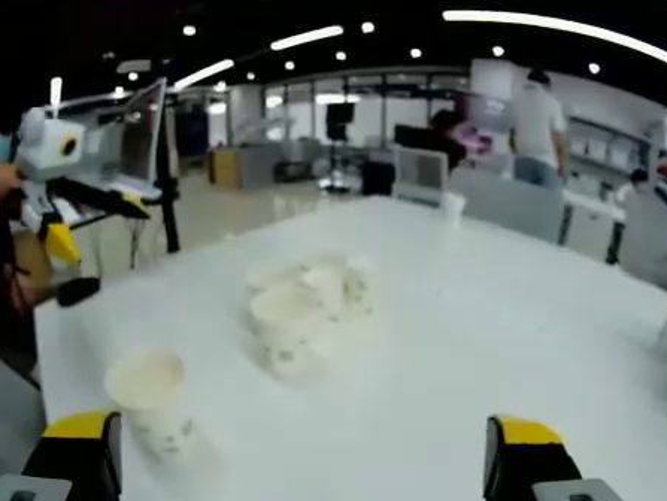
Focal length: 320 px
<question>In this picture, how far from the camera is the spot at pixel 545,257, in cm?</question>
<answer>74.6 centimetres.</answer>
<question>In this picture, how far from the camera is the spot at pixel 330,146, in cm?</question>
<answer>538.0 centimetres.</answer>
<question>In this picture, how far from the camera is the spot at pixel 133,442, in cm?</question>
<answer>21.7 centimetres.</answer>
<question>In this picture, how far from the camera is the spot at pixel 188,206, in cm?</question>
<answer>418.2 centimetres.</answer>
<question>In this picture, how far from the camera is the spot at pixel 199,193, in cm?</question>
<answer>489.2 centimetres.</answer>
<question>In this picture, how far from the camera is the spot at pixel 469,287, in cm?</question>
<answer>56.4 centimetres.</answer>
